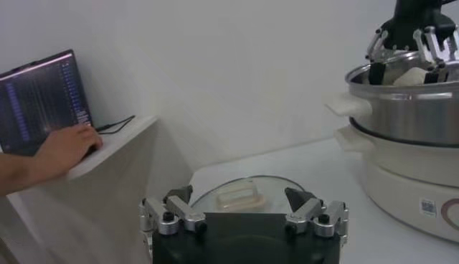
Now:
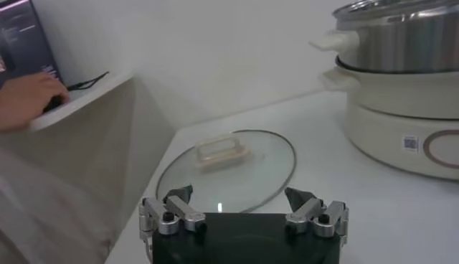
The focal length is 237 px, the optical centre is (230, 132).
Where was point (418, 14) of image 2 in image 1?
[424, 96]
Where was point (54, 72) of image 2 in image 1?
[87, 116]
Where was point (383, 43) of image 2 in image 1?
[394, 115]
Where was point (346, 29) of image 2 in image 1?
[359, 96]
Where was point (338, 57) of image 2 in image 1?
[352, 118]
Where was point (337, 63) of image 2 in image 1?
[351, 123]
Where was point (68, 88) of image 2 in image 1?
[98, 130]
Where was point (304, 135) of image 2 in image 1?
[320, 185]
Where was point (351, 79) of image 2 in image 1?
[366, 141]
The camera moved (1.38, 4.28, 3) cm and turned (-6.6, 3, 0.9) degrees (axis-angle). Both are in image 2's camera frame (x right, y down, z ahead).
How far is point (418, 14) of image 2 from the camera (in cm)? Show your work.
Same point in image 1: (424, 96)
Lens distortion: small
Without the rotation = (424, 96) rotated by (6.6, -3, -0.9) degrees = (408, 67)
Disparity in y = 67 − 14 = 53 px
Pixels from centre = 67 − 132 = -65 px
Depth = (focal length × move down − pixels from centre × move ahead) / disparity = (237 × 4.28 − (-65) × 3) / 53 = (1014.36 − (-195)) / 53 = 1209.36 / 53 = 22.8 cm
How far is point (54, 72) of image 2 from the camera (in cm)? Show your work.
Same point in image 1: (87, 116)
Lens distortion: small
Without the rotation = (87, 116) rotated by (6.6, -3, -0.9) degrees = (67, 90)
Disparity in y = 90 − 72 = 18 px
Pixels from centre = 90 − 132 = -42 px
Depth = (focal length × move down − pixels from centre × move ahead) / disparity = (237 × 4.28 − (-42) × 3) / 18 = (1014.36 − (-126)) / 18 = 1140.36 / 18 = 63.4 cm
